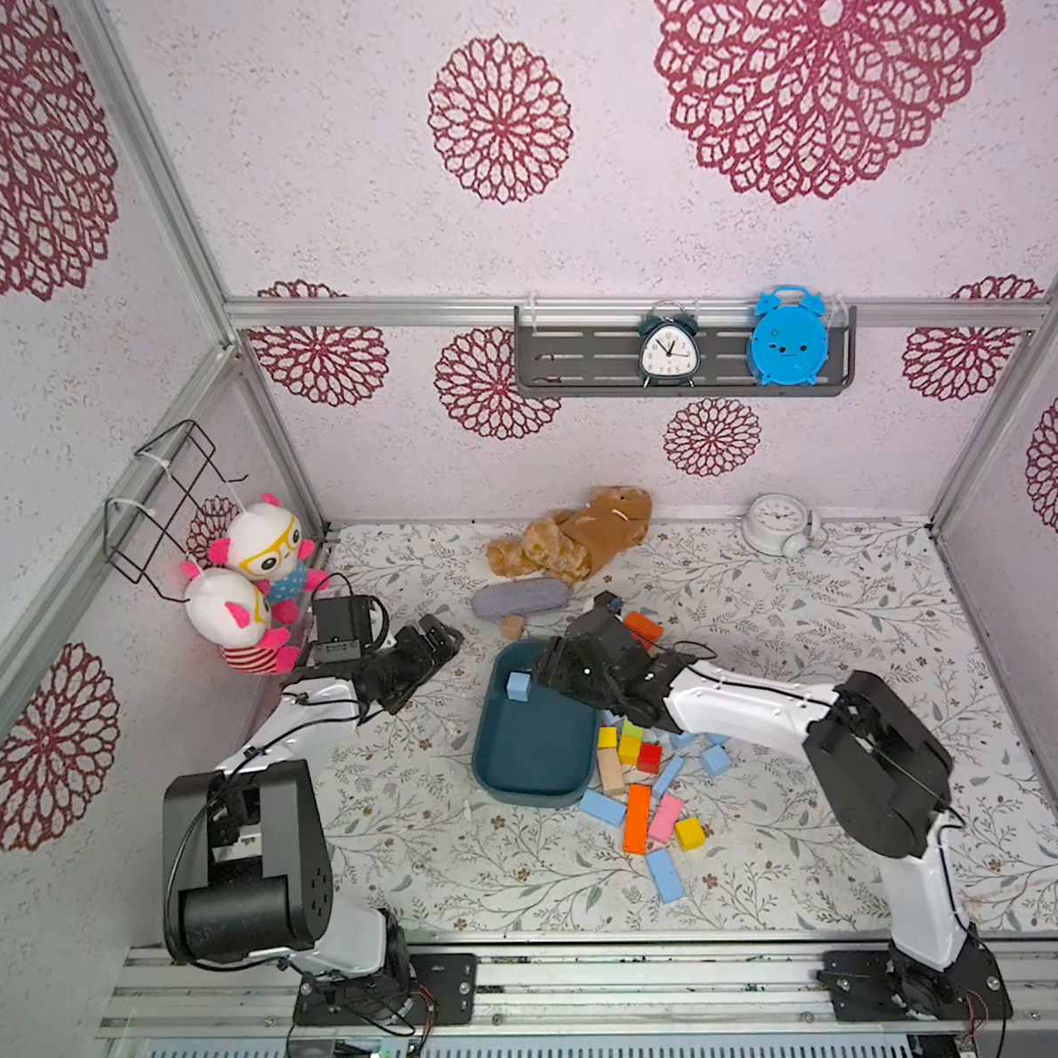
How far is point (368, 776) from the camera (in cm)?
92.8
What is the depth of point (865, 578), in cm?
115.7
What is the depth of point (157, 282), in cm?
84.6
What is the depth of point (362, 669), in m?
0.695
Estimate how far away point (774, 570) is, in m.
1.175
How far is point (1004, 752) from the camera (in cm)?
94.9
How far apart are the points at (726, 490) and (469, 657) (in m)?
0.571
